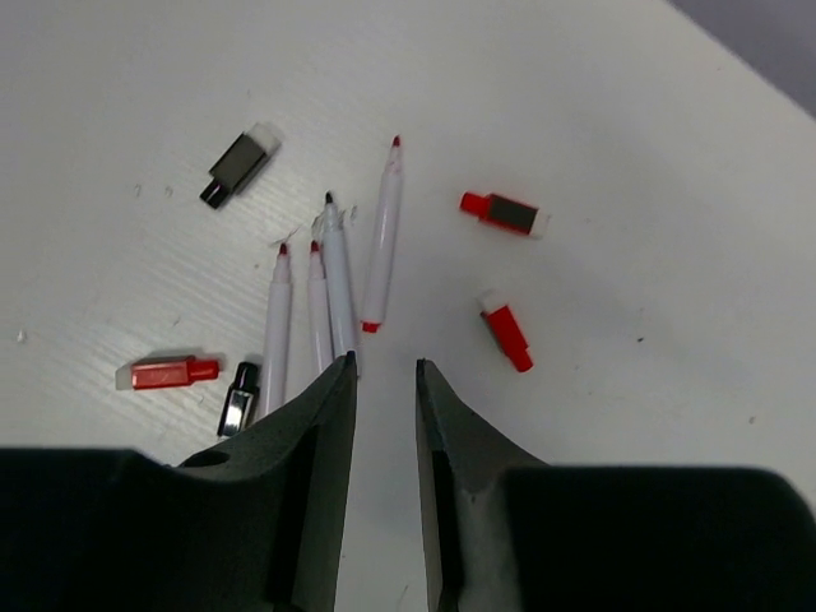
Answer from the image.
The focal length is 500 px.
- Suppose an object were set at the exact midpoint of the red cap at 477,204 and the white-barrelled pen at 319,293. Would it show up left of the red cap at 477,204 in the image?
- Yes.
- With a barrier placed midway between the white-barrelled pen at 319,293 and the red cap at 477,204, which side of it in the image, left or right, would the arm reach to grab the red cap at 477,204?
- Right.
